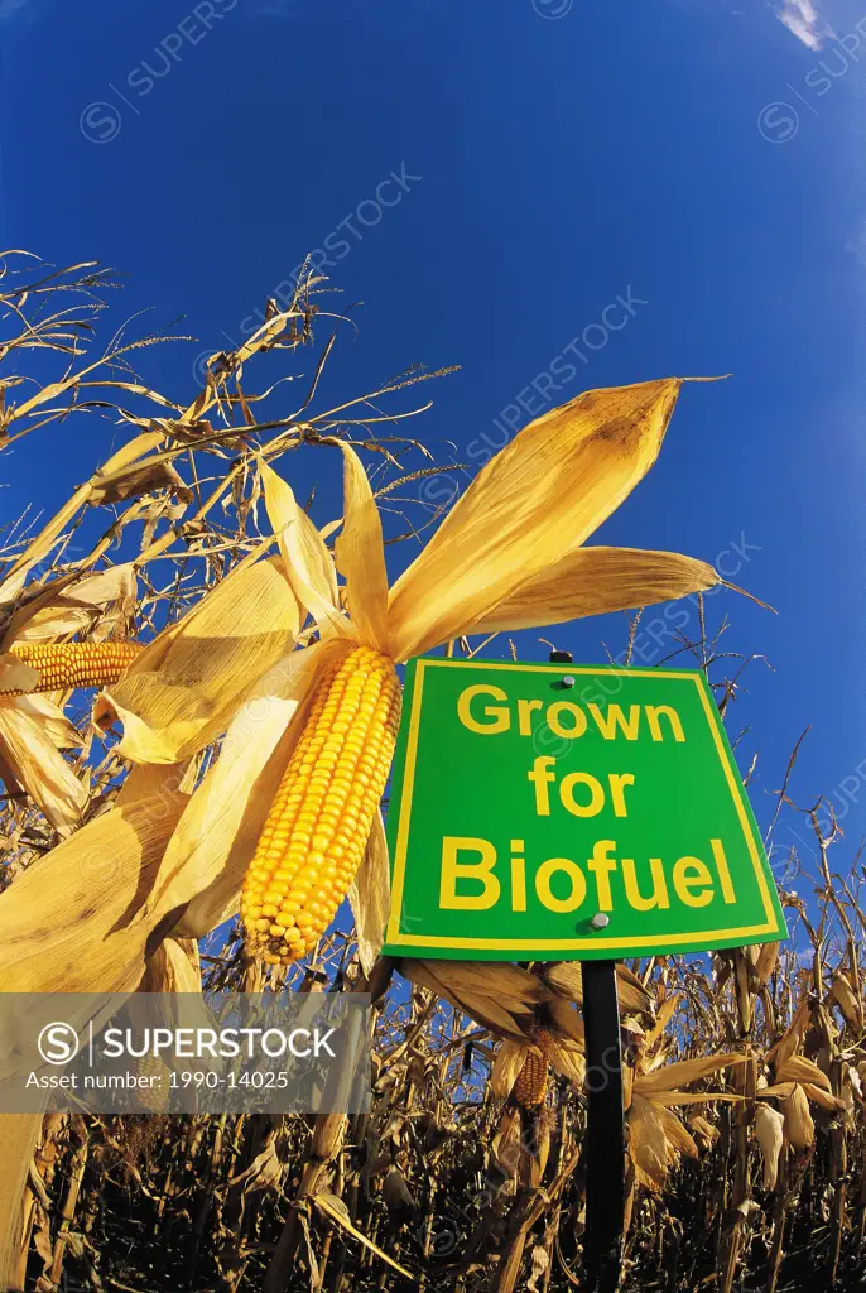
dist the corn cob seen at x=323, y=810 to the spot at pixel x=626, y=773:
169 millimeters
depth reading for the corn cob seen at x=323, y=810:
446 millimeters
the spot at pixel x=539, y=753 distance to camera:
485 millimeters
